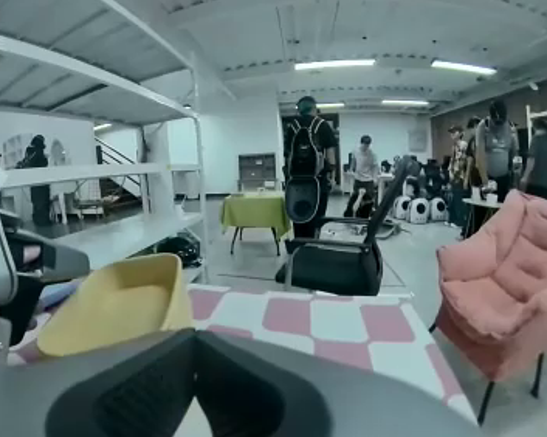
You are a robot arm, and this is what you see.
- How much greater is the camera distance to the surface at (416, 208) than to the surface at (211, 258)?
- around 152 centimeters
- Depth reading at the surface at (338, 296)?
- around 38 centimeters
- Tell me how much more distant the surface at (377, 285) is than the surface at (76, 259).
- around 91 centimeters
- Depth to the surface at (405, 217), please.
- around 414 centimeters
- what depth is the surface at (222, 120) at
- around 483 centimeters
